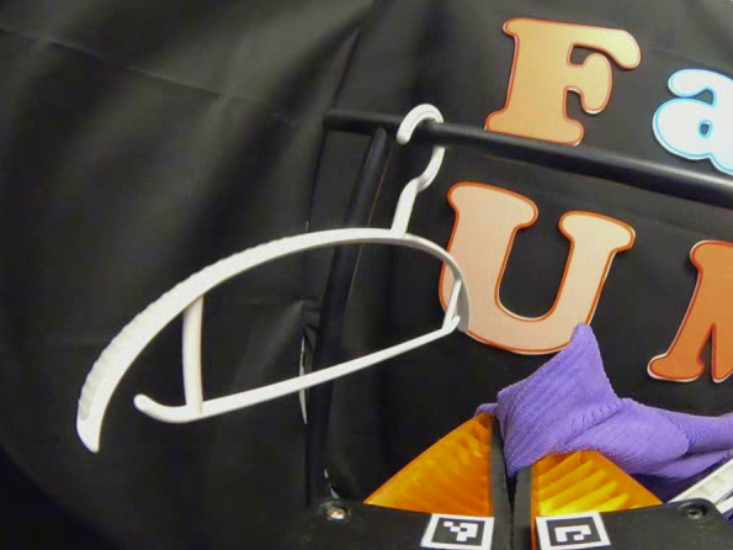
I'd like the distance from the camera to pixel (436,100). A rough figure will do.
=> I'd estimate 0.65 m.
How far into the scene is pixel (691,236), counting from the camera? A rough figure will do.
=> Maybe 0.48 m.
So how far away from us is pixel (428,276) in this picture? A rough figure will do.
=> Close to 0.71 m.
In this picture, how far from the camera is pixel (446,110)? A rough figure will do.
=> Pixel (446,110) sits about 0.64 m away.
In this picture, how far from the camera is pixel (426,482)? A rough figure will do.
=> I'd say 0.09 m.
